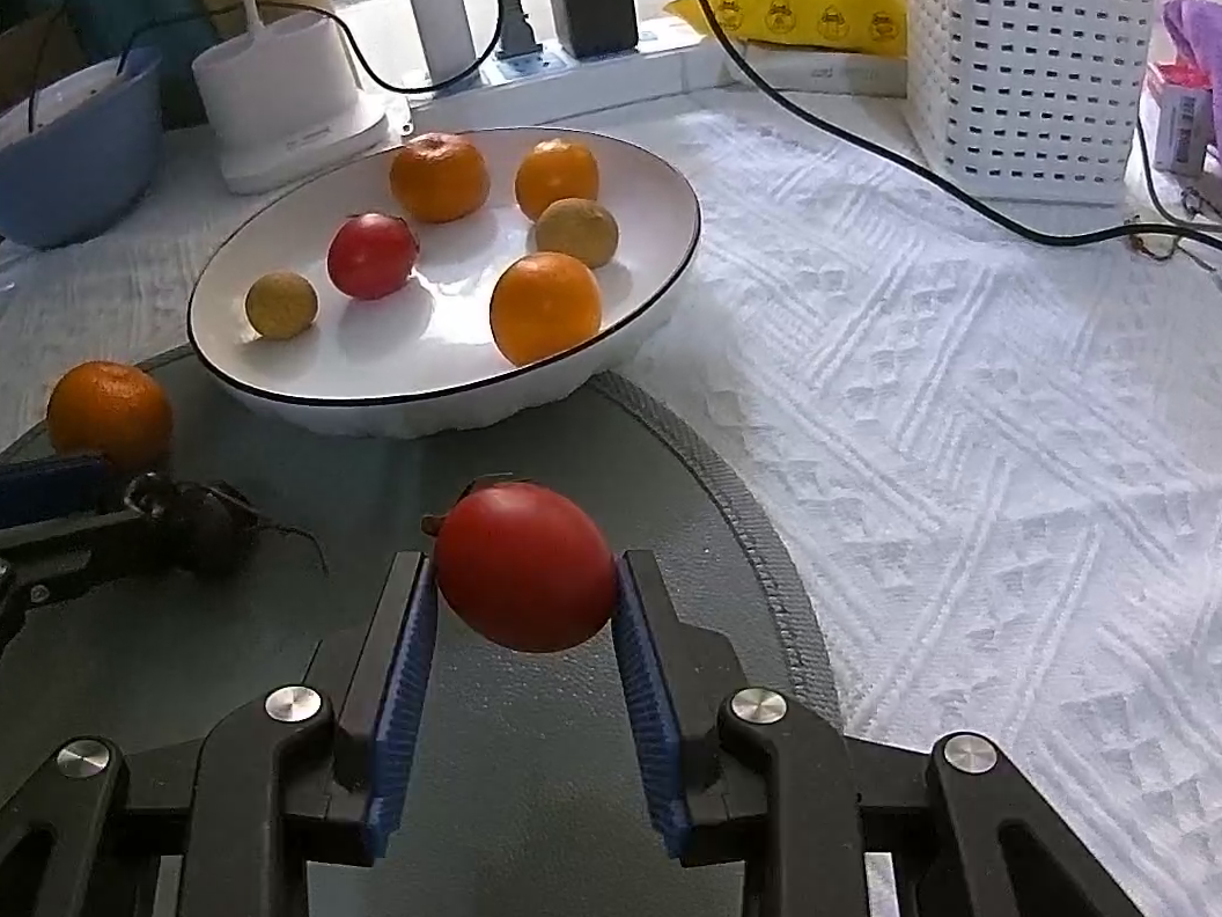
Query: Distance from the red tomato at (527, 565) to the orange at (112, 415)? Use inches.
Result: 6.2 inches
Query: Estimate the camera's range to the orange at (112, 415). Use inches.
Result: 7.8 inches
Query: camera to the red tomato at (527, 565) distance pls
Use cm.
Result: 10.7 centimeters
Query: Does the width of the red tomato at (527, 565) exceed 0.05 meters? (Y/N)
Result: N
